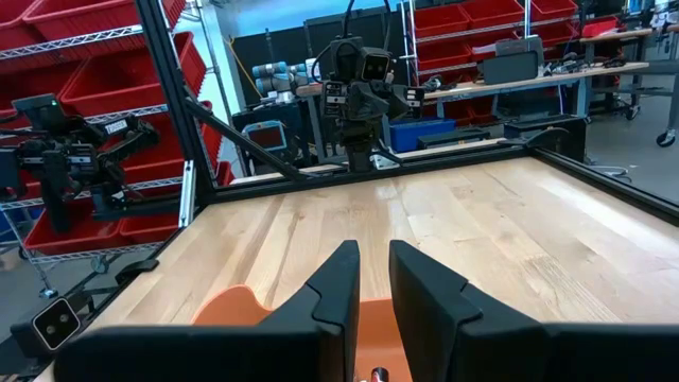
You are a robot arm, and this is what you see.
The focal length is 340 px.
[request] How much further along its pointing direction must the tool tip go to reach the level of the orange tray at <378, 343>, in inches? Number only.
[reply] 5
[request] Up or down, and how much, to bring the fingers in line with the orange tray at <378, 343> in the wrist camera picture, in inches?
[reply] down by 7
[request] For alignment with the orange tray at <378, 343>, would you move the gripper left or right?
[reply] right
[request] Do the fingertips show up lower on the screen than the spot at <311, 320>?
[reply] no
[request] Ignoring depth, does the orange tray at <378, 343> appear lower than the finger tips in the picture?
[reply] yes
